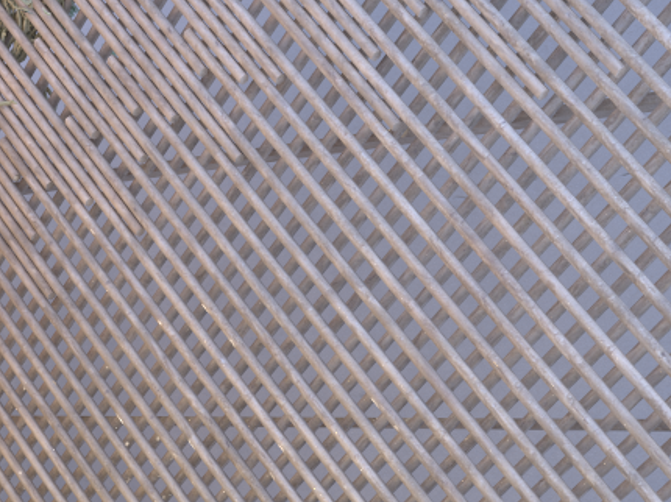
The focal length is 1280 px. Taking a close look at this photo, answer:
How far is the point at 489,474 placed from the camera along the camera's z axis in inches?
191

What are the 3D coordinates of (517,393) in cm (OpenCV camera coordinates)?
(48, 37, 348)

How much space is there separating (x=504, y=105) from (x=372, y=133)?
4.16ft

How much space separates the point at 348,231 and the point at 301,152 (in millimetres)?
373

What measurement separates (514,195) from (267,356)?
2.25m

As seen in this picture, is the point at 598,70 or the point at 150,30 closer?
the point at 598,70

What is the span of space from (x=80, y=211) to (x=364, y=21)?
3.66 feet

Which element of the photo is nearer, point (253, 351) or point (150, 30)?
point (253, 351)

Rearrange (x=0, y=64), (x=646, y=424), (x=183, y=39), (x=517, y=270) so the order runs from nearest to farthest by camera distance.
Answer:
1. (x=646, y=424)
2. (x=517, y=270)
3. (x=183, y=39)
4. (x=0, y=64)

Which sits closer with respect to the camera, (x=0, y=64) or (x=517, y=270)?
(x=517, y=270)

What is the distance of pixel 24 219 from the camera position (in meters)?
4.54

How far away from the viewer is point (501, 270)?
11.7ft

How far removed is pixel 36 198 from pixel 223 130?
827mm

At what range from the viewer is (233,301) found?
13.2 ft

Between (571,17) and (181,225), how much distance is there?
1.28 metres

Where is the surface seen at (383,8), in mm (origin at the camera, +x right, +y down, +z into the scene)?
(168, -851, 5514)

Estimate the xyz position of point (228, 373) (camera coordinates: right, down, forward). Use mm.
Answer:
(-320, 356, 3987)

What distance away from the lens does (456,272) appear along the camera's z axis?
3.63 m

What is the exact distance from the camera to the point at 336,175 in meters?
3.89

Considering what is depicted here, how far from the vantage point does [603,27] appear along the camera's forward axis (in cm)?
353

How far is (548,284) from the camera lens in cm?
349

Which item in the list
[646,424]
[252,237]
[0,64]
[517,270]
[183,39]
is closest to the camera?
[646,424]

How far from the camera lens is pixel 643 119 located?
344 centimetres
